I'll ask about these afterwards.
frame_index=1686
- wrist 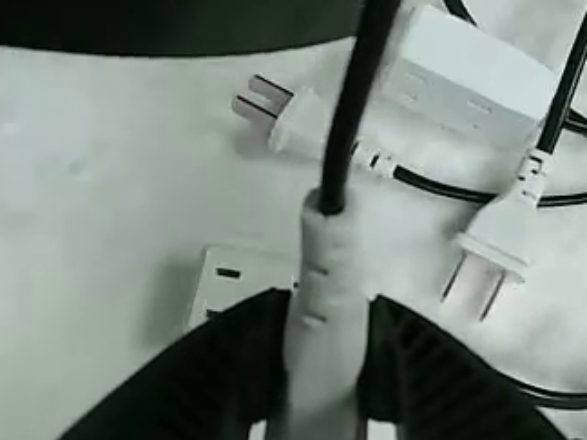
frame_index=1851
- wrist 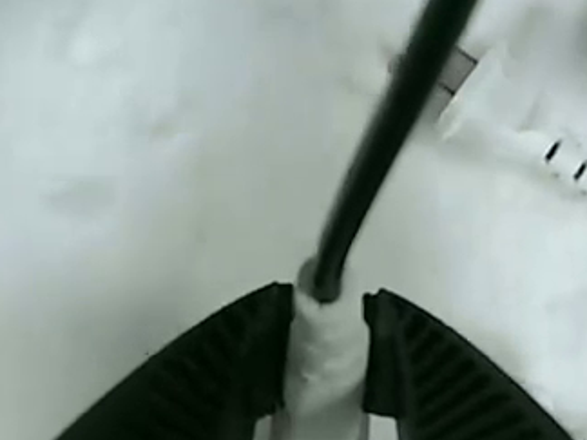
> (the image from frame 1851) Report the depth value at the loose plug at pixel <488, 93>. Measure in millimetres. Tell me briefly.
168 millimetres or so.
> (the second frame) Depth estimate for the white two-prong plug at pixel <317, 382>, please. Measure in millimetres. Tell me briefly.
It's 126 millimetres away.
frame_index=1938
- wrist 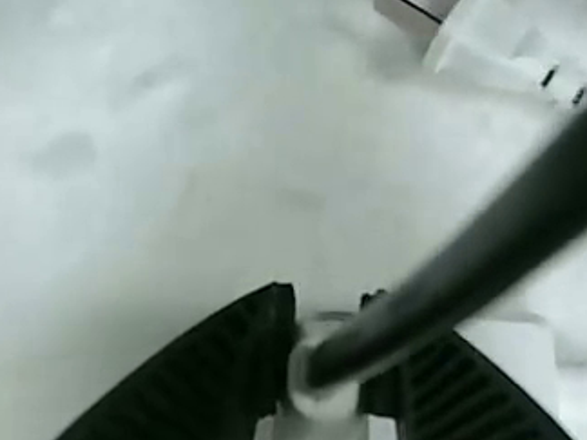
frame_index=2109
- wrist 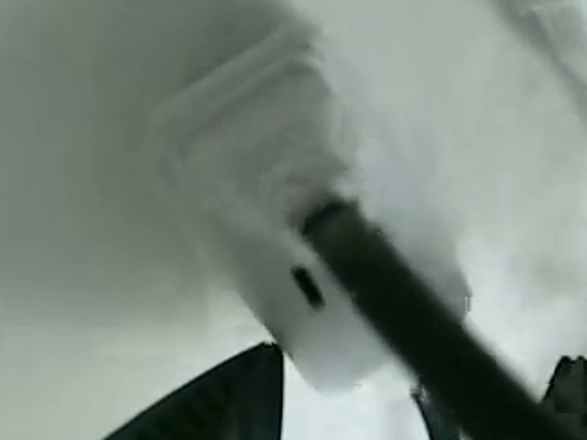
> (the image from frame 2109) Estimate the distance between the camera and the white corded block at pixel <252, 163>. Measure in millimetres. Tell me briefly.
Its depth is about 114 millimetres.
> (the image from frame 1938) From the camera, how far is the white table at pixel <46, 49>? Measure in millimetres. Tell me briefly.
It's roughly 187 millimetres from the lens.
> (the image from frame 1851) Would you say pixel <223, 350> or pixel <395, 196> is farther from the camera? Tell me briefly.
I'd go with pixel <395, 196>.
